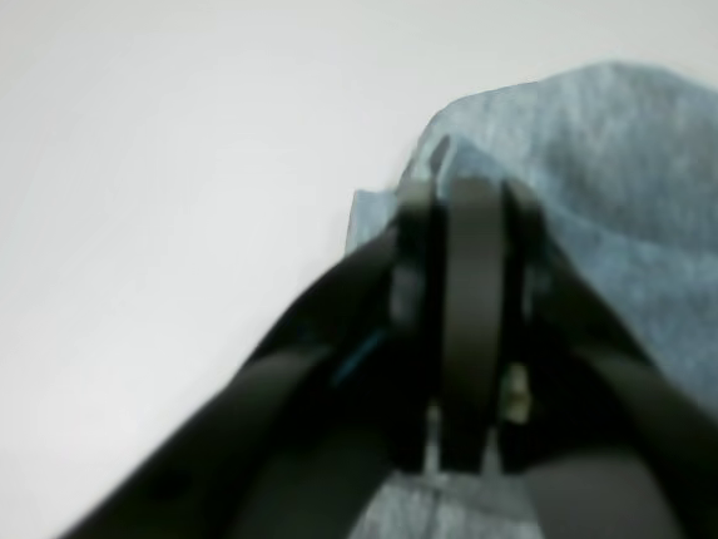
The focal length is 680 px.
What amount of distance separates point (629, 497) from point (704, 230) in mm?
134

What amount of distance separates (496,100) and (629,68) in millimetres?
44

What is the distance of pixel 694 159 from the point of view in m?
0.176

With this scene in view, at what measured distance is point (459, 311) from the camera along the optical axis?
95 millimetres

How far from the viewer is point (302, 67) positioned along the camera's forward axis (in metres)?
0.217

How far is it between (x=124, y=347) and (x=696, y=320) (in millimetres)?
164

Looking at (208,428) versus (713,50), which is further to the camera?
(713,50)

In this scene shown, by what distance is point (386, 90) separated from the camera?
0.213 meters

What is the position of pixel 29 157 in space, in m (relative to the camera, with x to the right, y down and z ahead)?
(-0.098, -0.034, 0.225)

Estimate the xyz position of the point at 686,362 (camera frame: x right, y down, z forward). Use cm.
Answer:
(8.6, 2.5, 16.8)

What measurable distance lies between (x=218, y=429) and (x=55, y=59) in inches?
7.52

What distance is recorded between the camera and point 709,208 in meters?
0.176

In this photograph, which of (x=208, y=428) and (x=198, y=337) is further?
(x=198, y=337)

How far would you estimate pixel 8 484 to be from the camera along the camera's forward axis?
0.706 feet

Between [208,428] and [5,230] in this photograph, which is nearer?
[208,428]

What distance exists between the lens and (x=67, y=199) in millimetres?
222

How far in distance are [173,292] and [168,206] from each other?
0.026 m

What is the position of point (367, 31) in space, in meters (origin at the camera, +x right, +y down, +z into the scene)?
(0.004, -0.075, 0.215)

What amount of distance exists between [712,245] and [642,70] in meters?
0.062

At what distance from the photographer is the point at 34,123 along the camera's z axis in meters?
0.225

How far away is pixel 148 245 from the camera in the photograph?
0.713 ft
